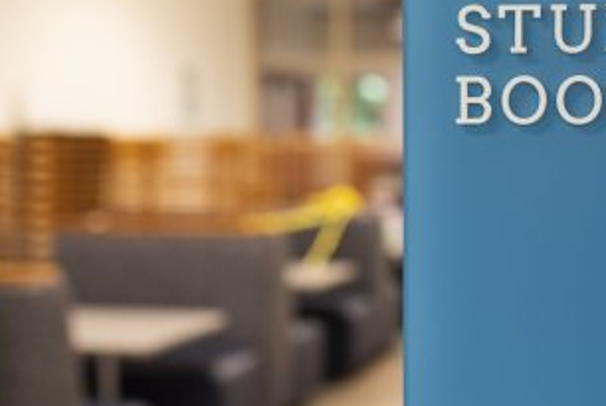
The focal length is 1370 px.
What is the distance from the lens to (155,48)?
11852 mm

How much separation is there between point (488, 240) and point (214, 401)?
4.54 m

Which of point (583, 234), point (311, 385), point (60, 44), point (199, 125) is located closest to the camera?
point (583, 234)

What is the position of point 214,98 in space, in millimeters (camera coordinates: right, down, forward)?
(-872, -1039, 13559)

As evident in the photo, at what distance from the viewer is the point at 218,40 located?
13693 mm

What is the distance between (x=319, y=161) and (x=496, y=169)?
9.30m

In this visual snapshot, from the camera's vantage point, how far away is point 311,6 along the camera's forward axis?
1623cm

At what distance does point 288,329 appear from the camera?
747 centimetres

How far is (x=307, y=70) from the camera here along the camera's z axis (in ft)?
53.2

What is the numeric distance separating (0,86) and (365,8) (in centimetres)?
782

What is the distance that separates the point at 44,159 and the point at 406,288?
4.23m

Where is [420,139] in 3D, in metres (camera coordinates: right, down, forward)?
(0.18, -0.10, 2.12)

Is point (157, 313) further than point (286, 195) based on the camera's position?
No

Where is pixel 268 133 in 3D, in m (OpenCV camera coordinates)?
(-0.39, -0.79, 15.56)

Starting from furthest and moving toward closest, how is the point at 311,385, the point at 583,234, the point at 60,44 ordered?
the point at 60,44 → the point at 311,385 → the point at 583,234

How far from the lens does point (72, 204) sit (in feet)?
21.9

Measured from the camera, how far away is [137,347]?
16.9 feet

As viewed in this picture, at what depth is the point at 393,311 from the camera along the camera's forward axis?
10420 millimetres

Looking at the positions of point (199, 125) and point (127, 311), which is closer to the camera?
point (127, 311)

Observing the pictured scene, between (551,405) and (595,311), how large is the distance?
158 millimetres

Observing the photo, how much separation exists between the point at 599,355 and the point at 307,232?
767cm

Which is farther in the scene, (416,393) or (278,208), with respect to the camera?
(278,208)
